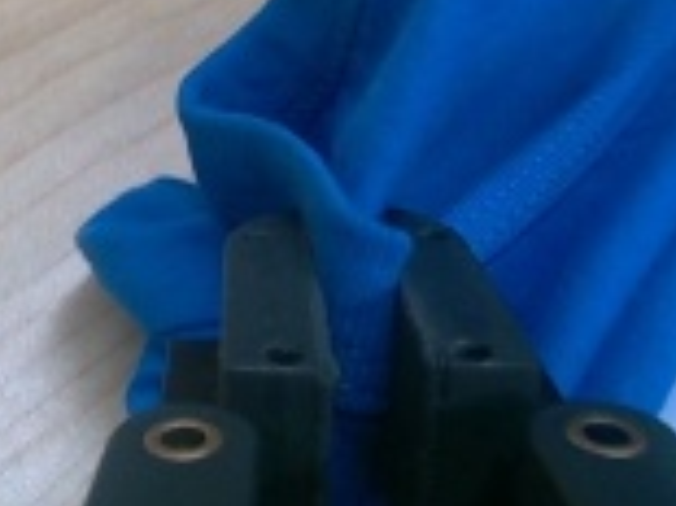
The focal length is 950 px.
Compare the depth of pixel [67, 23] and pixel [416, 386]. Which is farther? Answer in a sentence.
Pixel [67, 23] is deeper.
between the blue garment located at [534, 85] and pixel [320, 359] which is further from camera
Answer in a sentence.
The blue garment located at [534, 85] is farther.
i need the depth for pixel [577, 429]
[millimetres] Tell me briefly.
Around 74 mm.
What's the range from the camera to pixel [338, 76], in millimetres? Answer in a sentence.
That's 111 mm.
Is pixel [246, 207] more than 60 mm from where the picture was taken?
Yes.
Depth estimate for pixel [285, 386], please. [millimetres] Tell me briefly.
Looks like 75 mm.
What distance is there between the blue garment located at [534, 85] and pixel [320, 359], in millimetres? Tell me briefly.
Best guess: 54 mm.
